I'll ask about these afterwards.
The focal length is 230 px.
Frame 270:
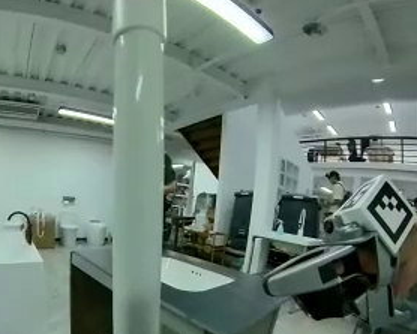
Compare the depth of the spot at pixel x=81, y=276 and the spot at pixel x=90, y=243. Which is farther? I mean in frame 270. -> the spot at pixel x=90, y=243
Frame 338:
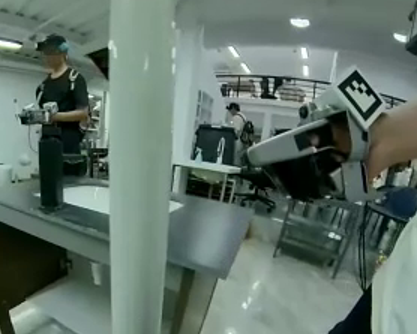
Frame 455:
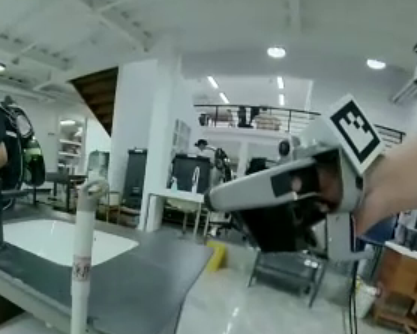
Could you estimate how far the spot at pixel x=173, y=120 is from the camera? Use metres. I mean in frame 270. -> 4.86 metres
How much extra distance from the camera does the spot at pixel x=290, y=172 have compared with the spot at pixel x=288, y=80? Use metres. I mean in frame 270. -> 1.88 metres
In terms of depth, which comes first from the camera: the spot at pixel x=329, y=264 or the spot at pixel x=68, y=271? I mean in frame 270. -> the spot at pixel x=329, y=264
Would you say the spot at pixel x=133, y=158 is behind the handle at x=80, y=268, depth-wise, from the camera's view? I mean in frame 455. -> yes
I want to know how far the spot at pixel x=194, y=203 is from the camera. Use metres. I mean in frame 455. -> 2.60 metres
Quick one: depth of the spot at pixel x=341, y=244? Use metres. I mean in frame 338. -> 2.35 metres
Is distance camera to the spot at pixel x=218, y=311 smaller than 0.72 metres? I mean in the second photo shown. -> no
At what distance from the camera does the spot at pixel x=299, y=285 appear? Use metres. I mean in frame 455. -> 2.51 metres
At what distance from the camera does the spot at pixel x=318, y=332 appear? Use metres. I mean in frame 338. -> 1.21 metres
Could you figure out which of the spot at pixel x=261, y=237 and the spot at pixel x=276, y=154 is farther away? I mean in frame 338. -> the spot at pixel x=261, y=237
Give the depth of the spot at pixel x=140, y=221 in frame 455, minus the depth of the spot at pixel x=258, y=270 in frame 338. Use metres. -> 0.90 metres
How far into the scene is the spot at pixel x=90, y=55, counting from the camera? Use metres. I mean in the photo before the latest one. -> 4.10 metres
